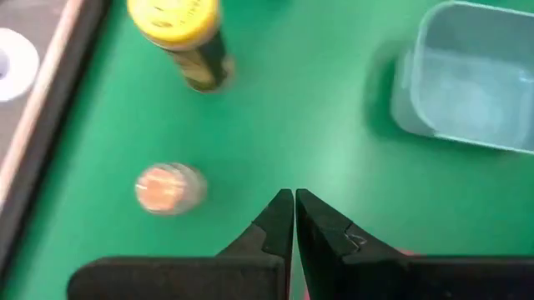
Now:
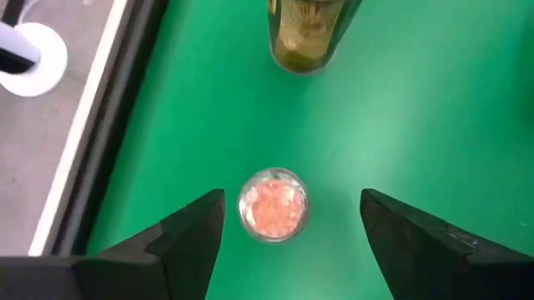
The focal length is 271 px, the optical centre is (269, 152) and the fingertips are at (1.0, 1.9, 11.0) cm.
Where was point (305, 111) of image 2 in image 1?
[209, 119]
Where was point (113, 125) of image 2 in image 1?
[54, 129]
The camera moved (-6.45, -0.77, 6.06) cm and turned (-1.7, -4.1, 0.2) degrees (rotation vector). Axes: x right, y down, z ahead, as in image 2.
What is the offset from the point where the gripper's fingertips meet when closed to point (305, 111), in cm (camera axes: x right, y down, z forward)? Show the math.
Match in image 1: (209, 119)
Lens distortion: small
Without the rotation = (209, 119) rotated by (1.7, 4.1, -0.2) degrees = (229, 111)
Disparity in x = 229 - 305 = -76 px
Pixels from centre = 229 - 269 = -40 px
Depth = (focal length * move right - pixels from centre * move ahead) / disparity = (271 * (-6.45) - (-40) * 6.06) / (-76) = (-1747.95 - (-242.4)) / (-76) = -1505.55 / (-76) = 19.8 cm
Right of the camera = (x - centre x) * depth / focal length = (305 - 269) * 19.8 / 271 = 2.6 cm
Down from the camera = (y - centre y) * depth / focal length = (111 - 152) * 19.8 / 271 = -3.0 cm
From the fingertips = (right, down, depth) - fingertips = (2.6, -3.0, 19.8) - (1.0, 1.9, 11.0) = (1.6, -4.9, 8.8) cm
Between the fingers? no
